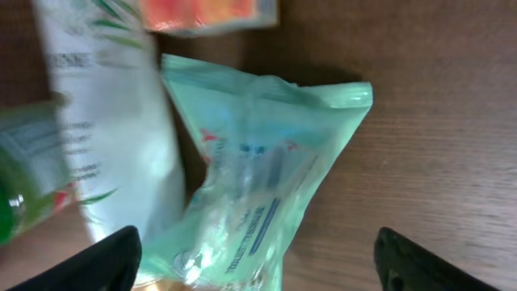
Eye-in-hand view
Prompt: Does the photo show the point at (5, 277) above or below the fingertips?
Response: In the photo, the point at (5, 277) is below the fingertips.

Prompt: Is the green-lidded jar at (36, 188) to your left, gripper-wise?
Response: Yes.

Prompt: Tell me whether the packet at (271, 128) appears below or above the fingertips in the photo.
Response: The packet at (271, 128) appears above the fingertips in the photo.

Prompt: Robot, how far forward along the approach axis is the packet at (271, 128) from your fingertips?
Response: Something like 0.02m.

